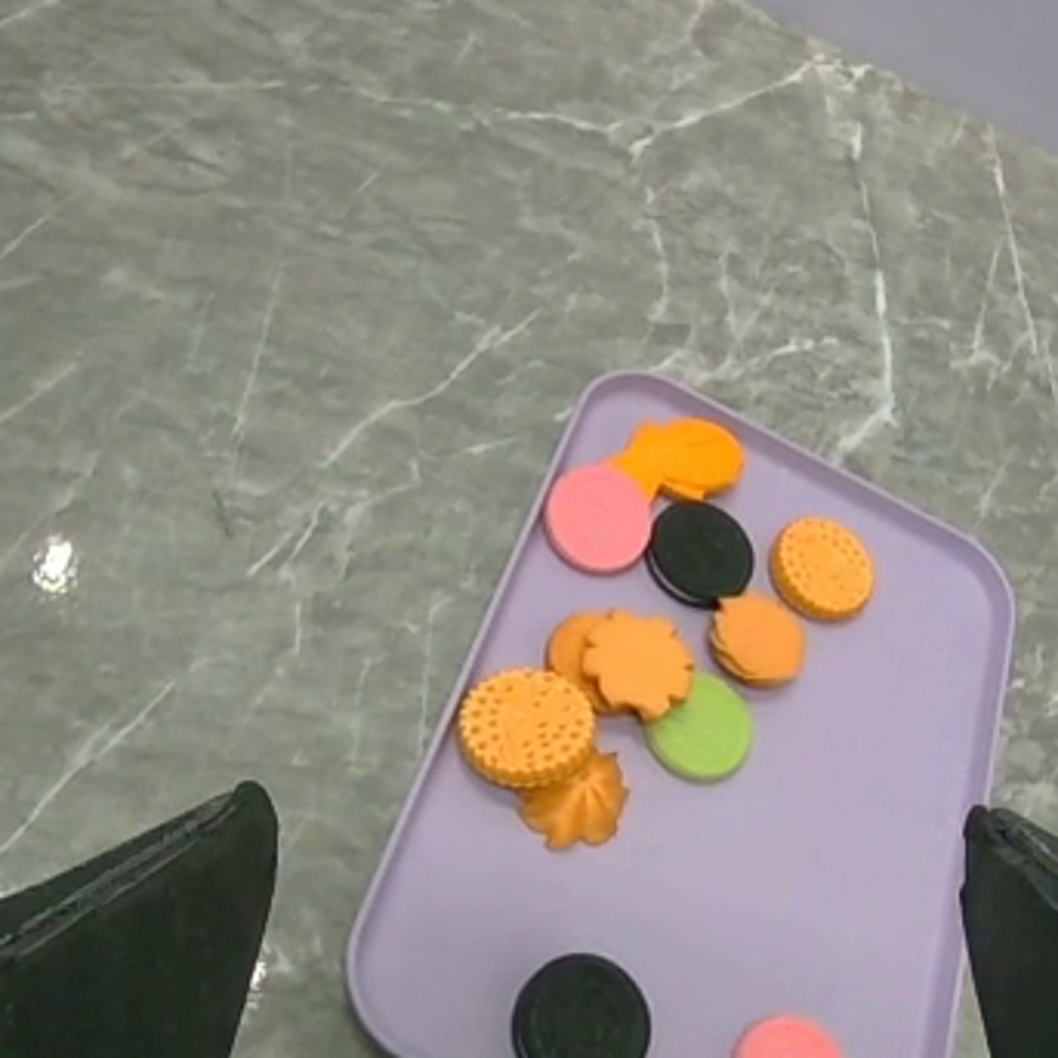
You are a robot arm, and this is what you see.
**Does a band rising from the image's bottom edge touch the pink cookie at (x=593, y=513) before it touches the orange cookie at (x=525, y=723)?
(1) no
(2) yes**
(1) no

**In pixel coordinates where y counts downward from the top row, which of the orange cookie at (x=525, y=723) or the pink cookie at (x=593, y=513) has the smaller y value?
(1) the pink cookie
(2) the orange cookie**
(1) the pink cookie

**Scanning the photo from its left edge to its right, does the centre come before or after the black cookie at (x=698, y=553)?
(1) before
(2) after**
(1) before

